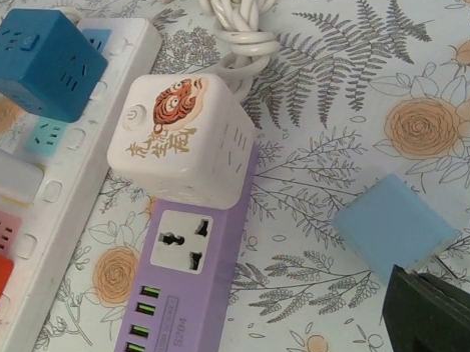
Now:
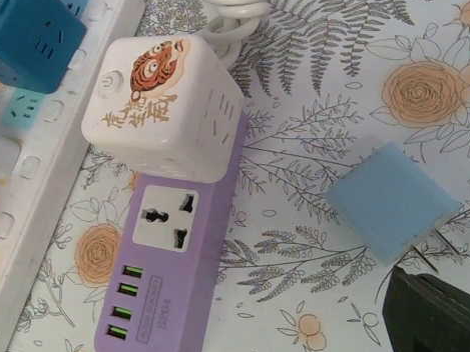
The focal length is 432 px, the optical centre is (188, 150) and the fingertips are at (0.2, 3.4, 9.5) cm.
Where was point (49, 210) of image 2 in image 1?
[69, 232]
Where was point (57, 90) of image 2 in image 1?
[79, 119]
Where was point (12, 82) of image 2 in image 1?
[37, 111]
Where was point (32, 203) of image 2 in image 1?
[54, 226]
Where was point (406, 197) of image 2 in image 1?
[407, 224]
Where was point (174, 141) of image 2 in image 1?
[193, 170]
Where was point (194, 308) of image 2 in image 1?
[209, 327]
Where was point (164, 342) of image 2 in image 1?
out of view
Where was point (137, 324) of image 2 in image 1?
[154, 342]
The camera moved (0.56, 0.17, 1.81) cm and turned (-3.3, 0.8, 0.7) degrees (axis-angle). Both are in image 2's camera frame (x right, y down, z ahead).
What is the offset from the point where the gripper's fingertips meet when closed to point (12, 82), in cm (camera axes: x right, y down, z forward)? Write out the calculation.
In image 1: (37, 111)
Lens distortion: small
With the camera's turn undone = (37, 111) rotated by (3.3, -0.8, -0.7) degrees = (29, 87)
Parallax in x = 29 - 12 = 17 px
Pixels from centre = 29 - 188 = -159 px
Depth = (focal length * move right - pixels from centre * move ahead) / parallax = (432 * 0.56 - (-159) * 1.81) / 17 = (241.92 - (-287.79)) / 17 = 529.71 / 17 = 31.2 cm
Right of the camera = (x - centre x) * depth / focal length = (12 - 188) * 31.2 / 432 = -12.7 cm
Down from the camera = (y - centre y) * depth / focal length = (82 - 150) * 31.2 / 432 = -4.9 cm
From the fingertips = (right, down, depth) - fingertips = (-12.7, -4.9, 31.2) - (0.2, 3.4, 9.5) = (-12.9, -8.3, 21.7) cm
Between the fingers? no
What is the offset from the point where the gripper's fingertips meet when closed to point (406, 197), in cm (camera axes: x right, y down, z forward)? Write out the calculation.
In image 1: (407, 224)
Lens distortion: small
With the camera's turn undone = (407, 224) rotated by (3.3, -0.8, -0.7) degrees = (398, 196)
Parallax in x = 398 - 406 = -8 px, too small to triangulate
Depth by eye ≈ 19.4 cm
Right of the camera = (x - centre x) * depth / focal length = (406 - 188) * 19.4 / 432 = 9.8 cm
Down from the camera = (y - centre y) * depth / focal length = (197 - 150) * 19.4 / 432 = 2.1 cm
From the fingertips = (right, down, depth) - fingertips = (9.8, 2.1, 19.4) - (0.2, 3.4, 9.5) = (9.6, -1.3, 9.9) cm
Between the fingers? no
